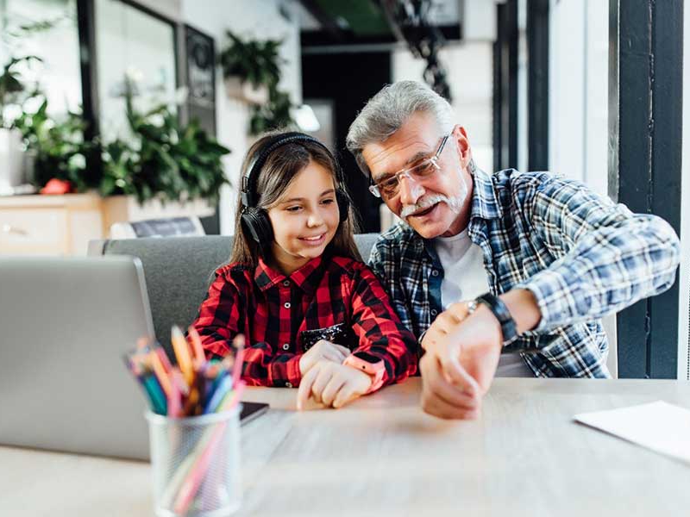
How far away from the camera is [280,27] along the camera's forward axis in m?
8.84

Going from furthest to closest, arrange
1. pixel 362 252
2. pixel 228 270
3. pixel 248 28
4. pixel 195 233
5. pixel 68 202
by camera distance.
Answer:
pixel 248 28 → pixel 68 202 → pixel 195 233 → pixel 362 252 → pixel 228 270

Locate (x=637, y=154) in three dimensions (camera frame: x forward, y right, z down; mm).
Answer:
(1611, 657, -233)

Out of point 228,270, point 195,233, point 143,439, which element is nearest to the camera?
point 143,439

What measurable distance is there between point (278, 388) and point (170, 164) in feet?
11.2

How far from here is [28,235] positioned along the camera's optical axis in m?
3.87

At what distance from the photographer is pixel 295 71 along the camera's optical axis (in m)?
9.47

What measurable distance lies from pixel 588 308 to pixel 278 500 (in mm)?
570

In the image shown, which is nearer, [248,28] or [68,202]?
[68,202]

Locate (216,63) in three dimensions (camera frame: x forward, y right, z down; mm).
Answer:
(6616, -1162, -1764)

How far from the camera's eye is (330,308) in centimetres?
150

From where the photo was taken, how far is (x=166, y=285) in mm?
1901

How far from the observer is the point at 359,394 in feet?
3.70

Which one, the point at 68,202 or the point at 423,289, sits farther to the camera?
the point at 68,202

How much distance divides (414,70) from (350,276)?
9152 millimetres

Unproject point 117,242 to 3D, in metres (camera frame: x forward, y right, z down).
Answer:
(1.97, -0.61, -0.04)

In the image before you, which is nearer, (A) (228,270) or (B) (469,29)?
(A) (228,270)

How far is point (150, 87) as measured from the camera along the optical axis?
546cm

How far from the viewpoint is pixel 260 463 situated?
2.84 ft

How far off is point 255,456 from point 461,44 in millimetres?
9565

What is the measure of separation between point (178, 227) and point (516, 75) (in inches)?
161

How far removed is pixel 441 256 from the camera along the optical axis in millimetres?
1614

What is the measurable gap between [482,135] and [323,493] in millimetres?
9654
